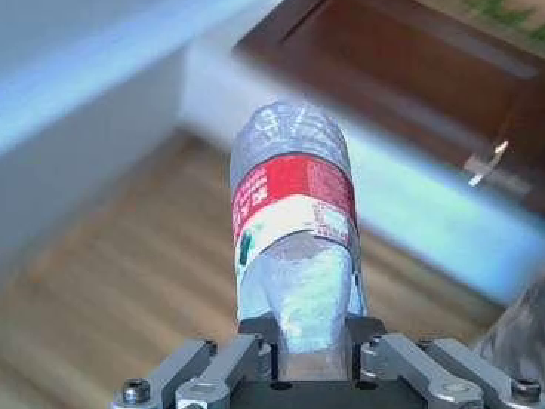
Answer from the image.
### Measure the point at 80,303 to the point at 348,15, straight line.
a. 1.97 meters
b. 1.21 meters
b. 1.21 meters

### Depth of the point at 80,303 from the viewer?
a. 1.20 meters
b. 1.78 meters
b. 1.78 meters

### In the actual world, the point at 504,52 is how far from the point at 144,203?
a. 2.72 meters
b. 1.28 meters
b. 1.28 meters

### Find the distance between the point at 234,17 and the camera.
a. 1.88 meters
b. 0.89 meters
a. 1.88 meters

